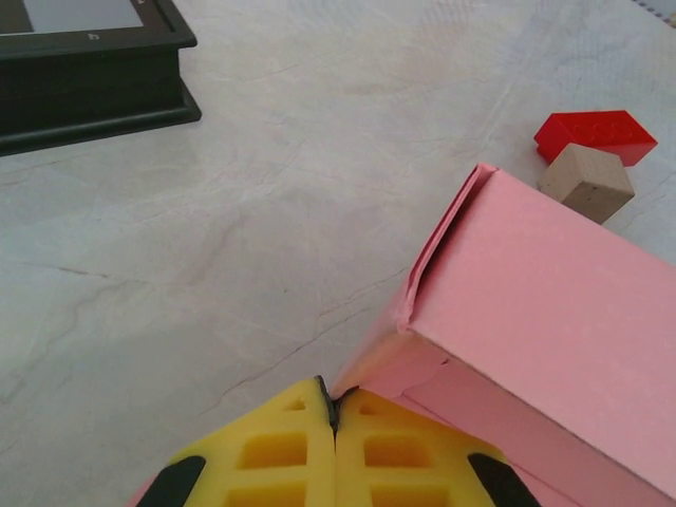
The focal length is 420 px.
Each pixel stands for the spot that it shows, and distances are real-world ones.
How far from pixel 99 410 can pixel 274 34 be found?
243 mm

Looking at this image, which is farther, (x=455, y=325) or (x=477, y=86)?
(x=477, y=86)

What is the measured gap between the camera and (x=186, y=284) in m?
0.159

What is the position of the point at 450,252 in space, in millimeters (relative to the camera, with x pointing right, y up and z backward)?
(20, 0, -69)

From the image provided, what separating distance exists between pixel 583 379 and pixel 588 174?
0.178 meters

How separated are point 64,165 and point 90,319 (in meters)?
0.077

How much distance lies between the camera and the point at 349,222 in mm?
194

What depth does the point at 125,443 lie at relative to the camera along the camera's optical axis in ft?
0.413

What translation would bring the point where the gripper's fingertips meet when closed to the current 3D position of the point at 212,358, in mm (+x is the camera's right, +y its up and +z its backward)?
(-43, -1, -53)

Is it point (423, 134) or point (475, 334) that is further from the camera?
point (423, 134)

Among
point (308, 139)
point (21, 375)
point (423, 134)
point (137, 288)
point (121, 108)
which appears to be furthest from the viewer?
point (423, 134)

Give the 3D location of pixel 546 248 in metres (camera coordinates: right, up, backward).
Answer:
(0.038, 0.001, -0.072)

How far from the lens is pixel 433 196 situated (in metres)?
0.215

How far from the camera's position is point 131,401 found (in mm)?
133

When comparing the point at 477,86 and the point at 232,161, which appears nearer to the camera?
the point at 232,161

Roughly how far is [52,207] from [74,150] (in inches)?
1.31

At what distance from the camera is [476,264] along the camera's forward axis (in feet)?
0.223

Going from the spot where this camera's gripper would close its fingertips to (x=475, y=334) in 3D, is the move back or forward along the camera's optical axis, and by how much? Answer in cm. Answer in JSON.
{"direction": "back", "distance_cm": 3.1}

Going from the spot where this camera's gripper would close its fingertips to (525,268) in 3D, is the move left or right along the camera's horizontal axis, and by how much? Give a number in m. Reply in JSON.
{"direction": "right", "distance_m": 0.032}

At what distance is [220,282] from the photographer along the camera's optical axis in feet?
0.534

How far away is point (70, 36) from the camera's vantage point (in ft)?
0.541

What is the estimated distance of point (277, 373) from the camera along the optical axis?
148 millimetres

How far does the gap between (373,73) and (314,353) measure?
0.196 m

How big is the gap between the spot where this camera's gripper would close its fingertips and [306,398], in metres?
0.014

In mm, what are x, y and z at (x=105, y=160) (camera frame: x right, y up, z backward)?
(-102, 43, -185)

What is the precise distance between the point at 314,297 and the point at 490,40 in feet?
0.940

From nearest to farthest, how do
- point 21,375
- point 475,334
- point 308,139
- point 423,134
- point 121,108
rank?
point 475,334, point 21,375, point 121,108, point 308,139, point 423,134
